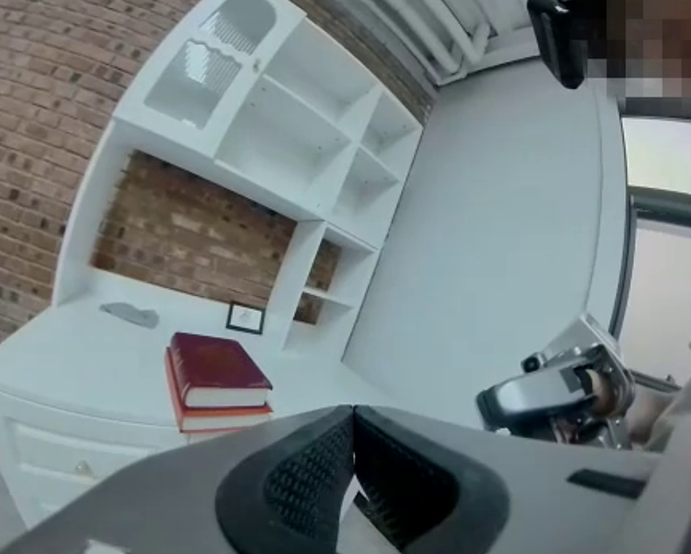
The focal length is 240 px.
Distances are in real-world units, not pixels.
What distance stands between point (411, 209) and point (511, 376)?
40.65 inches

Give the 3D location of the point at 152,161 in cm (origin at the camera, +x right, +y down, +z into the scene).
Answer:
(-70.1, -42.9, 70.4)

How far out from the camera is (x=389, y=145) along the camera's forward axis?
1.16m

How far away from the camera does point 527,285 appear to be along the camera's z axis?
81.8 centimetres

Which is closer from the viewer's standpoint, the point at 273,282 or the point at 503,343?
the point at 503,343

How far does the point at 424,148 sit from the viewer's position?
4.827 ft

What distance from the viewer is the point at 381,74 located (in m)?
1.22

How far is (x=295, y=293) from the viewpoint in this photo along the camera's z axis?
847 mm

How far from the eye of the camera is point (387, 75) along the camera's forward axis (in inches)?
49.39

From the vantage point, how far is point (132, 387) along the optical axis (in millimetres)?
337

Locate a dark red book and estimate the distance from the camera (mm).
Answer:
(217, 363), 416 mm

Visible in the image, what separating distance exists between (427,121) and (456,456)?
6.397ft

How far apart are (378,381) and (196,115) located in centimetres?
132.8

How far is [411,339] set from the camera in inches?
44.53

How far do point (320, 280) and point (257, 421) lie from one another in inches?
33.81

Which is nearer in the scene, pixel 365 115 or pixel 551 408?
pixel 551 408

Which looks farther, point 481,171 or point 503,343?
point 481,171

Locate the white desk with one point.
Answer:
[75,351]

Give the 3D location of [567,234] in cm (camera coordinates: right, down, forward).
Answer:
(86.7, -17.7, 74.3)
